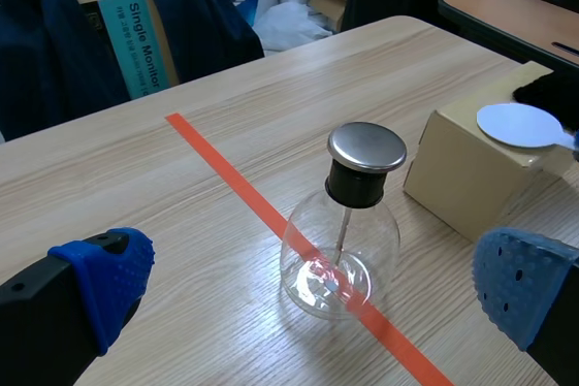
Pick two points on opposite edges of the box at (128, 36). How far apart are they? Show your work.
Actual span ≈ 8.2 cm
Edges: (108, 47), (160, 20)
Apparent span = sqrt((160 - 108)^2 + (47 - 20)^2) = 59 px
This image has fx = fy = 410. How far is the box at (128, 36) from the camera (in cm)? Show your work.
Depth = focal length * actual span / apparent span = 410 * 8.2 / 59 = 57.0 cm
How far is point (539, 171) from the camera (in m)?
0.360
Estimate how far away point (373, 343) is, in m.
0.330
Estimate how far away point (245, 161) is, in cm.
47.1
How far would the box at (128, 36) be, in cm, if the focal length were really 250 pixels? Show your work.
Depth = focal length * actual span / apparent span = 250 * 8.2 / 59 = 34.7 cm
